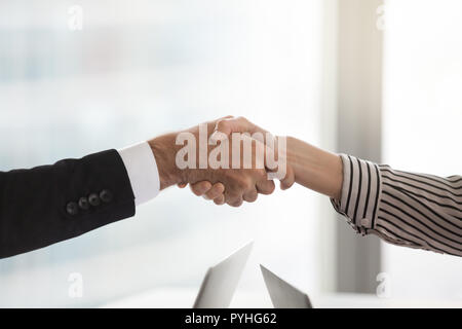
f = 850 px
### From this vantage point, how far off is the open laptop near (223,281)? Answer in cm.
That's 156 cm.

